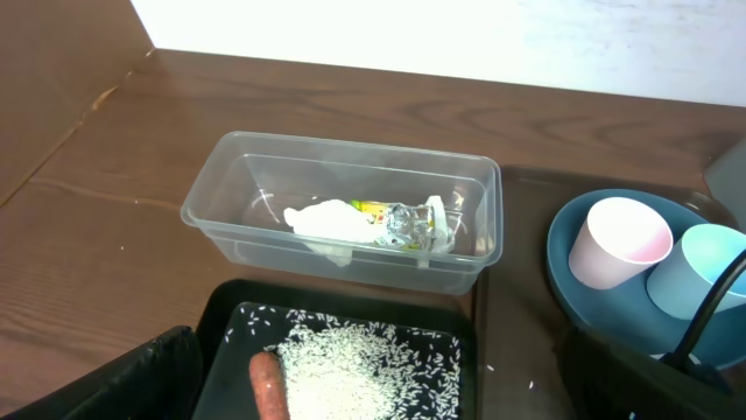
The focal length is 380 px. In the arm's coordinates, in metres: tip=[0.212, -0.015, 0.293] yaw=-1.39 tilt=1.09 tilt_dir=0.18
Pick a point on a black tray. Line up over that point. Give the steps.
Black tray: pixel (222, 327)
Going straight down, the gripper lands: below the image
Gap right in the image: about -0.160 m
Gap up in the image: about 0.104 m
Image right, in the arm's axes = (cos(yaw), sin(yaw)) = (cos(-1.39), sin(-1.39)) = (0.180, -0.984)
Image up, in the arm's axes = (-sin(yaw), cos(yaw)) = (0.984, 0.180)
Move = gap right * image right + gap up * image up = -0.160 * (0.180, -0.984) + 0.104 * (0.984, 0.180) = (0.074, 0.176) m
Target = tip + move = (0.212, -0.015) + (0.074, 0.176) = (0.286, 0.161) m
Length of the move = sqrt(0.074^2 + 0.176^2) = 0.191 m
Lined up to begin with (within 0.02 m)? 0.191 >= 0.02, so no
